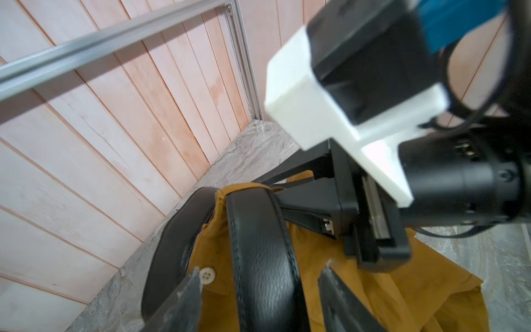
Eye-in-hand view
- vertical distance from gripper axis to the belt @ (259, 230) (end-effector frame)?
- up: 1.1 cm
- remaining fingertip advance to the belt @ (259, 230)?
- 1.8 cm
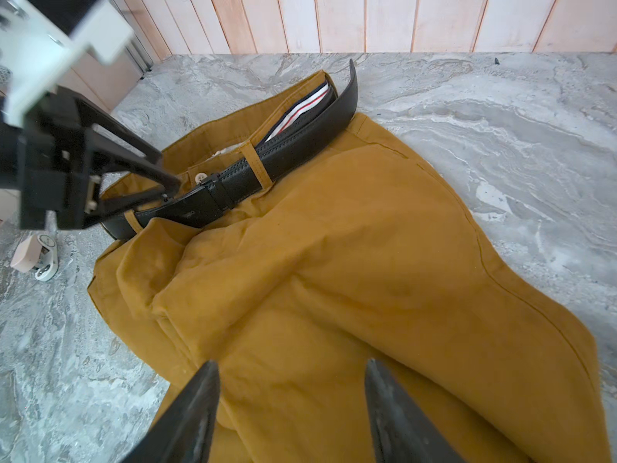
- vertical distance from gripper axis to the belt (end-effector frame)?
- up: 5.1 cm
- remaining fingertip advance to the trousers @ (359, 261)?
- 10.9 cm
